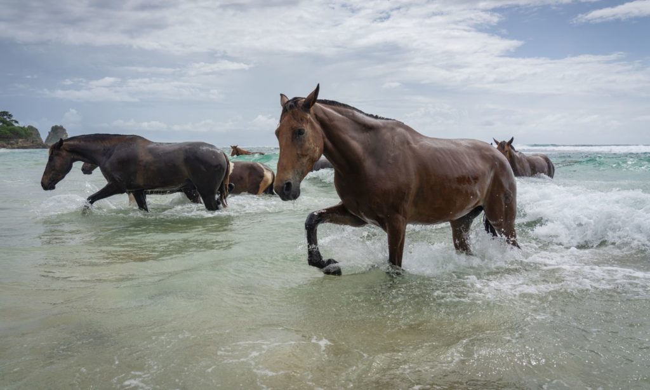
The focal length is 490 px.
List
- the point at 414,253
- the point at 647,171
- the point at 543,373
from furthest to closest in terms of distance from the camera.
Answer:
the point at 647,171 > the point at 414,253 > the point at 543,373

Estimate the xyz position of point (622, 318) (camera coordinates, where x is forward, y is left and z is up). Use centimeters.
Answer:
(325, -199, -83)

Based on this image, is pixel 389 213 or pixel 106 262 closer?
pixel 389 213

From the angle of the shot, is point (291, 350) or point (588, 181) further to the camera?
point (588, 181)

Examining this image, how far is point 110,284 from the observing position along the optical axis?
4.16 metres

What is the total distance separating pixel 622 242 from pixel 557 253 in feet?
3.89

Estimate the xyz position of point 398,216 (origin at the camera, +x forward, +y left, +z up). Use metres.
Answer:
(4.15, -0.63, -0.19)

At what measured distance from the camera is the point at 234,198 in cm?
1228

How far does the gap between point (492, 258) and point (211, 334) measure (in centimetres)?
328

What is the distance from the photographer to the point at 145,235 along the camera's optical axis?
708 centimetres

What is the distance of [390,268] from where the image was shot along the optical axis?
14.1 ft

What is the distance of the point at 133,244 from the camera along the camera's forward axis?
6.32 metres

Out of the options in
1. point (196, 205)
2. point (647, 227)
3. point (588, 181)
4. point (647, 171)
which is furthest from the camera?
point (647, 171)

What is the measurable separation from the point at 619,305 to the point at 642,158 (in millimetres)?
31766

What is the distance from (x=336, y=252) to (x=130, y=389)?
10.6 feet

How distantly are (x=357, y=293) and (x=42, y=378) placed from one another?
2.24 m

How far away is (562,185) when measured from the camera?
47.7ft

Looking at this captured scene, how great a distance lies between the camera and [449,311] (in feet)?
11.3

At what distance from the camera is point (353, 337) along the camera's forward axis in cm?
294

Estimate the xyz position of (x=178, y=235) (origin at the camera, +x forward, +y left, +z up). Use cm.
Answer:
(706, 213, -59)

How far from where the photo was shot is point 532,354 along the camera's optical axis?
2.67 metres

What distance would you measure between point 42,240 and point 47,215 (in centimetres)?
292

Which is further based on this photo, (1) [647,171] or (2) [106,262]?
(1) [647,171]
